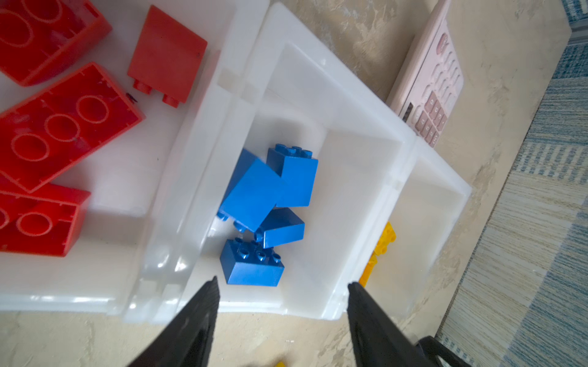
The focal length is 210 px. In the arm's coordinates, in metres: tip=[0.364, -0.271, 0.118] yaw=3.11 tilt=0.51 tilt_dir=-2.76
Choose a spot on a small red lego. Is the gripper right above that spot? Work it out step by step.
Small red lego: pixel (170, 49)
Spot straight below the gripper: (233, 220)
Gap right in the picture: about -0.029 m
Gap up in the picture: about 0.110 m
Picture right, in the arm's axes = (cos(yaw), sin(yaw)) = (cos(3.11), sin(3.11)) = (-1.000, 0.032)
Picture up, in the arm's axes = (-sin(yaw), cos(yaw)) = (-0.032, -1.000)
Move = gap right * picture right + gap up * picture up = -0.029 * (-1.000, 0.032) + 0.110 * (-0.032, -1.000) = (0.025, -0.111) m
Target = tip + move = (0.364, -0.271) + (0.025, -0.111) = (0.389, -0.382) m
Distance to move = sqrt(0.025^2 + (-0.111)^2) = 0.114 m
Lined up (within 0.02 m)? 0.114 >= 0.02, so no
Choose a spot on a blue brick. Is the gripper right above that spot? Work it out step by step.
Blue brick: pixel (256, 187)
Spot straight below the gripper: (233, 220)
Gap right in the picture: about 0.009 m
Gap up in the picture: about 0.034 m
Picture right, in the arm's axes = (cos(yaw), sin(yaw)) = (cos(3.11), sin(3.11)) = (-1.000, 0.032)
Picture up, in the arm's axes = (-sin(yaw), cos(yaw)) = (-0.032, -1.000)
Move = gap right * picture right + gap up * picture up = 0.009 * (-1.000, 0.032) + 0.034 * (-0.032, -1.000) = (-0.010, -0.034) m
Target = tip + move = (0.364, -0.271) + (-0.010, -0.034) = (0.354, -0.305) m
Distance to move = sqrt((-0.010)^2 + (-0.034)^2) = 0.035 m
Lined up (within 0.02 m)? 0.035 >= 0.02, so no
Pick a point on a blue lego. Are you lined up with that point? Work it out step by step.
Blue lego: pixel (252, 265)
Spot straight below the gripper: (233, 220)
Gap right in the picture: about 0.010 m
Gap up in the picture: about -0.033 m
Picture right, in the arm's axes = (cos(yaw), sin(yaw)) = (cos(3.11), sin(3.11)) = (-1.000, 0.032)
Picture up, in the arm's axes = (-sin(yaw), cos(yaw)) = (-0.032, -1.000)
Move = gap right * picture right + gap up * picture up = 0.010 * (-1.000, 0.032) + (-0.033) * (-0.032, -1.000) = (-0.009, 0.033) m
Target = tip + move = (0.364, -0.271) + (-0.009, 0.033) = (0.355, -0.238) m
Distance to move = sqrt((-0.009)^2 + 0.033^2) = 0.034 m
Lined up (within 0.02 m)? 0.034 >= 0.02, so no
